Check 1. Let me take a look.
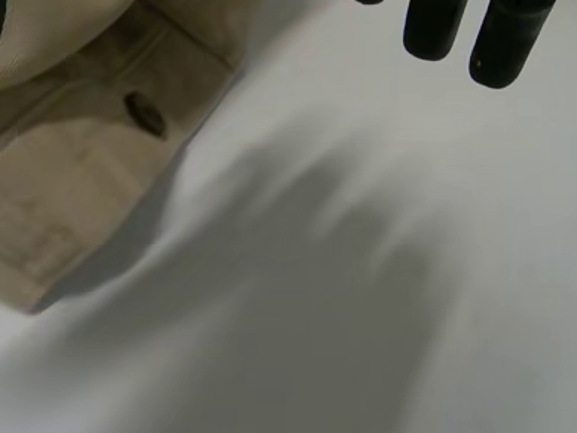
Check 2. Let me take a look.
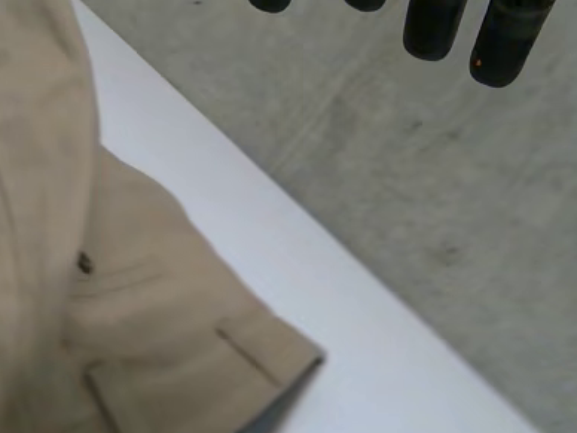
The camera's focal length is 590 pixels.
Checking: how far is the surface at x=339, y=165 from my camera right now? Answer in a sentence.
It's 66 centimetres away.

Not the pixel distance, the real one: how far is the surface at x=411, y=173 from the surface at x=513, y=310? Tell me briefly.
roughly 17 centimetres

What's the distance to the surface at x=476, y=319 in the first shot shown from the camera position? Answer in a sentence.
Its depth is about 35 centimetres.

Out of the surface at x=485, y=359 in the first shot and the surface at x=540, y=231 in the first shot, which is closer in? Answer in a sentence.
The surface at x=485, y=359 in the first shot is the nearer one.

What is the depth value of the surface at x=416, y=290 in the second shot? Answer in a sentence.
I'd estimate 64 centimetres.

